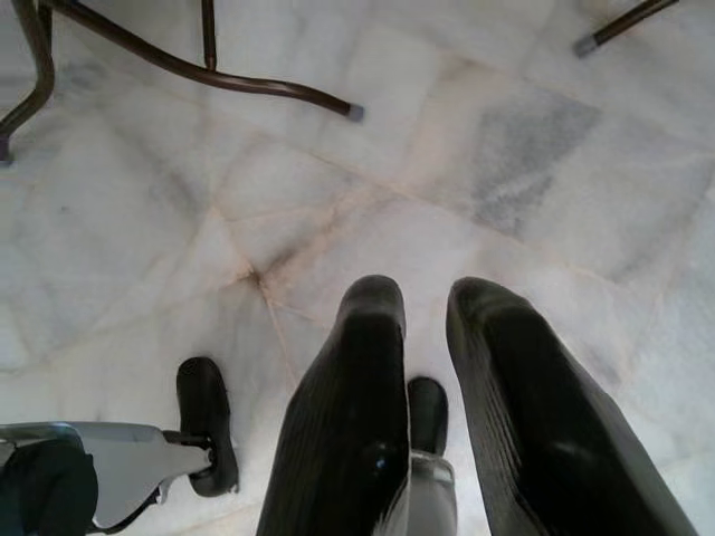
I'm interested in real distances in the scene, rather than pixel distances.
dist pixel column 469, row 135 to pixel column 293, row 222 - 31.3 cm
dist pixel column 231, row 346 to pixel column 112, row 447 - 30.6 cm
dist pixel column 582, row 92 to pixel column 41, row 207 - 93.7 cm
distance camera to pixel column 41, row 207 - 79.7 cm
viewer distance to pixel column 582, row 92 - 71.1 cm
